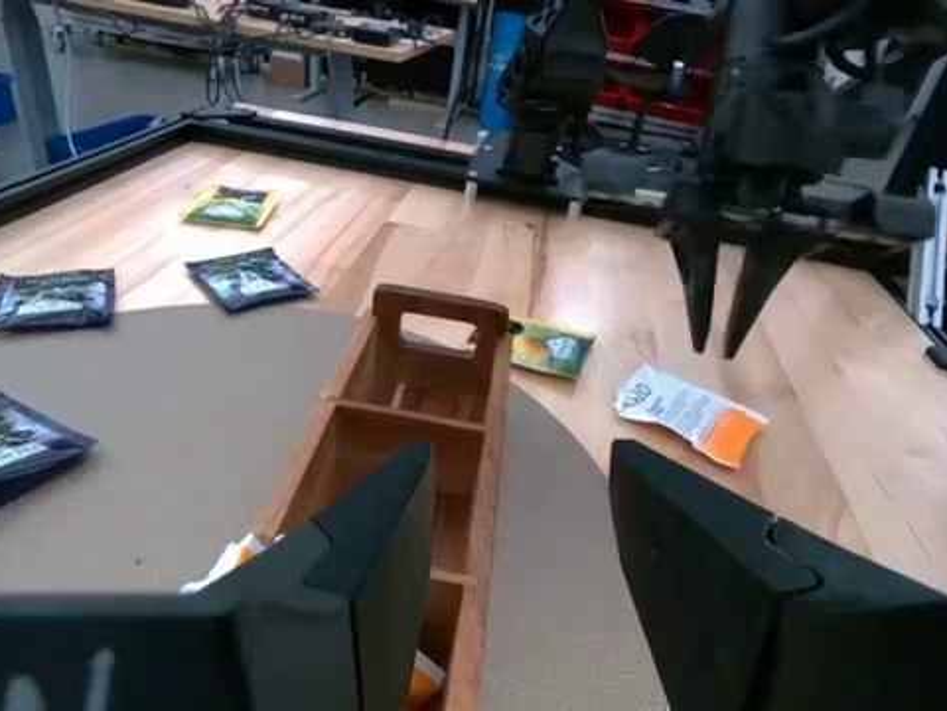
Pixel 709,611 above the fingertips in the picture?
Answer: nope
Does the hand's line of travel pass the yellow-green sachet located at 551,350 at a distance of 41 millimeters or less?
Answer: nope
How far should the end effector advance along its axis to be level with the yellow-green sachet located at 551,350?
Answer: ~297 millimeters
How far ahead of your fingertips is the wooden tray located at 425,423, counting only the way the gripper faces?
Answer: ~144 millimeters
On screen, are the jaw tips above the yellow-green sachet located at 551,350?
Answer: nope
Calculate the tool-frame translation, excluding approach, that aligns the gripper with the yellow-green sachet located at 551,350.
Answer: right by 44 millimeters; down by 80 millimeters
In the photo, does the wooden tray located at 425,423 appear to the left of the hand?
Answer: yep
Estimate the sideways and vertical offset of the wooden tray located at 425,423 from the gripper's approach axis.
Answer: left by 28 millimeters; down by 60 millimeters
